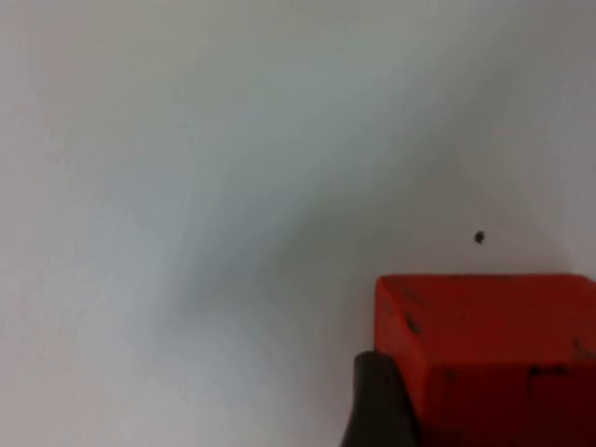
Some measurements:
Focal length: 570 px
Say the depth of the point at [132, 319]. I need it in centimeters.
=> around 13.2cm
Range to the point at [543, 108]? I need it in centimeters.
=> around 12.6cm
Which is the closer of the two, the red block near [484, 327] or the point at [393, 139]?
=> the red block near [484, 327]
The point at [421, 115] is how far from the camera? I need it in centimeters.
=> around 12.7cm
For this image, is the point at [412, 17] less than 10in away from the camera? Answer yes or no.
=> yes
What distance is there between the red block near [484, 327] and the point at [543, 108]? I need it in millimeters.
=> around 54mm
